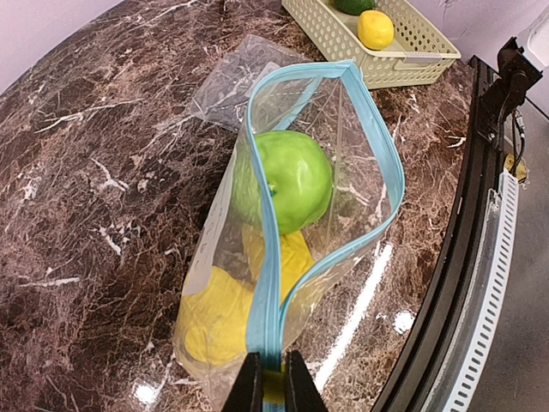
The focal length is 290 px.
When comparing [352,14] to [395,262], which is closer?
[395,262]

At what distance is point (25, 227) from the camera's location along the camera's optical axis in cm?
26.5

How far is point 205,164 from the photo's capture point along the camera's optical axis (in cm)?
32.0

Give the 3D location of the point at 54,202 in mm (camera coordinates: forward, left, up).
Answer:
(282, 248, 5)

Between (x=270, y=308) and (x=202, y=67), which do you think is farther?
(x=202, y=67)

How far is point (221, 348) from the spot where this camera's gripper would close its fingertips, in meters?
0.120

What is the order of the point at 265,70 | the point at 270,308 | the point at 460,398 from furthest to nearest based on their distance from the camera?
the point at 265,70 → the point at 460,398 → the point at 270,308

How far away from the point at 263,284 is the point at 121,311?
22.0 centimetres

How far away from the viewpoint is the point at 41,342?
0.221 m

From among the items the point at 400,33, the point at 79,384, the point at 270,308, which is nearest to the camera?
the point at 270,308

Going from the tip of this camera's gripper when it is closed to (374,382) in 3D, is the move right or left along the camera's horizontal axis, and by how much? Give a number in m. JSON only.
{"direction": "right", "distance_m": 0.105}

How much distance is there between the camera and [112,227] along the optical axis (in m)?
0.280

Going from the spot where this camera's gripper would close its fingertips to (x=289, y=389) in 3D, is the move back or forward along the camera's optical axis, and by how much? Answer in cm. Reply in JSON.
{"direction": "back", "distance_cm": 2.2}

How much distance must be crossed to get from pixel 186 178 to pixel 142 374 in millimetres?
207

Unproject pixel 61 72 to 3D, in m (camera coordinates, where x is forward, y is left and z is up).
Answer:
(0.364, 0.335, 0.219)

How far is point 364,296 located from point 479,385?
0.200 meters

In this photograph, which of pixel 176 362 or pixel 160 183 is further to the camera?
pixel 160 183

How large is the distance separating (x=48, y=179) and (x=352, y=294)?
37.4 cm

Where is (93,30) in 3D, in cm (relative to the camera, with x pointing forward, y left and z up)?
(41.2, 32.1, 32.8)

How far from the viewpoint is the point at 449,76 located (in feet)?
1.509

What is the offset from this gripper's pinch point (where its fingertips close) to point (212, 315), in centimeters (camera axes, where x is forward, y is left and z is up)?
(9.9, 4.0, -2.0)

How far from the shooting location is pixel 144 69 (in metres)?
0.375

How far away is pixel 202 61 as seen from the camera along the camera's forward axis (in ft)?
1.278

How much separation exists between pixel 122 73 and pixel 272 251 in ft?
1.332

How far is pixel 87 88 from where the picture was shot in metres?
0.352

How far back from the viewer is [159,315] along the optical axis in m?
0.252

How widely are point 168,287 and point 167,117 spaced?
207 mm
